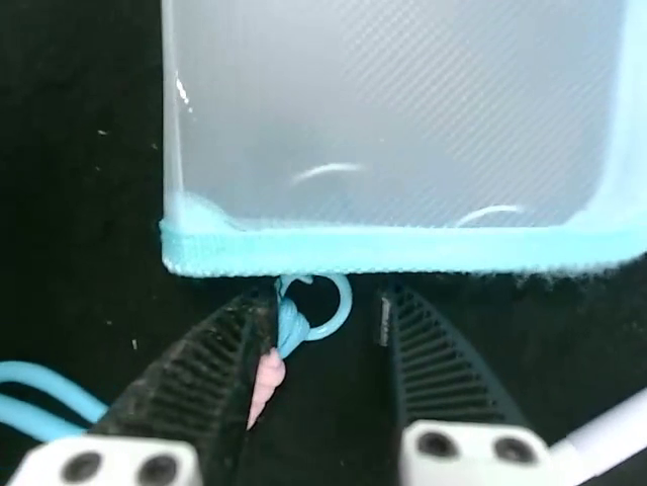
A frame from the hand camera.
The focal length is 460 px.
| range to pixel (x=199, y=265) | 4.7 inches |
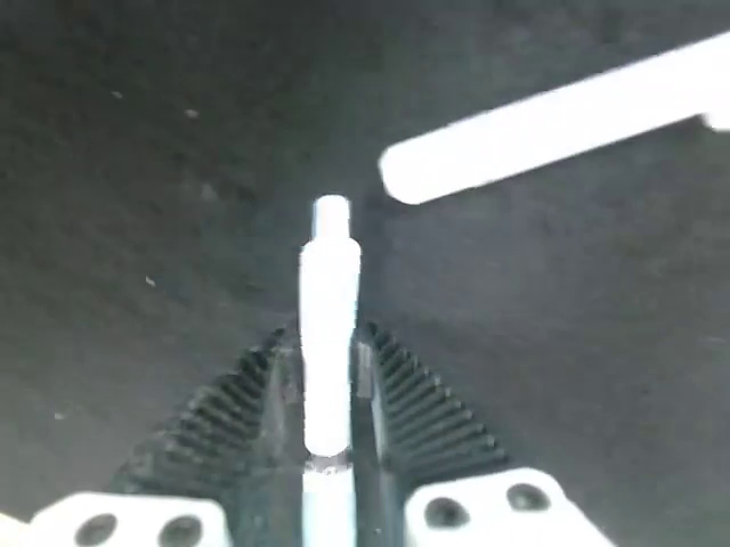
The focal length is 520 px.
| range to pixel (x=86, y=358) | 5.3 inches |
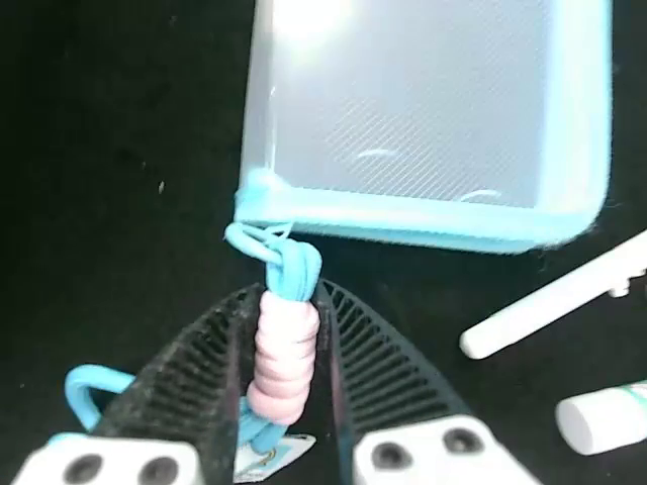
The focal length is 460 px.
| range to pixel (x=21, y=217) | 6.2 inches |
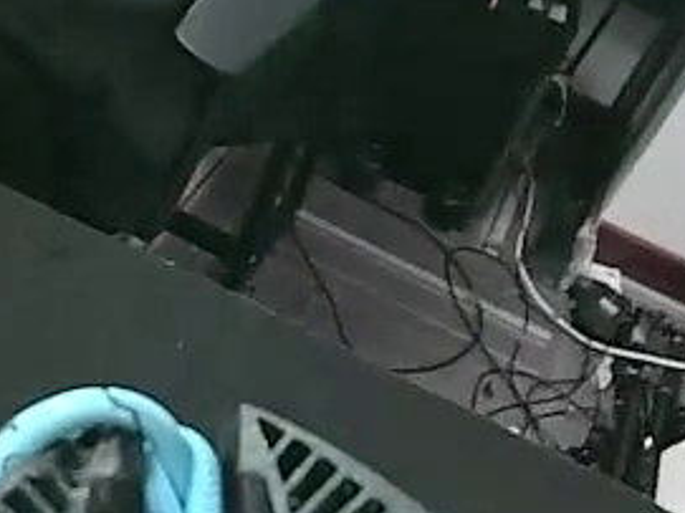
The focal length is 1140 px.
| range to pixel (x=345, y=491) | 4.5 inches |
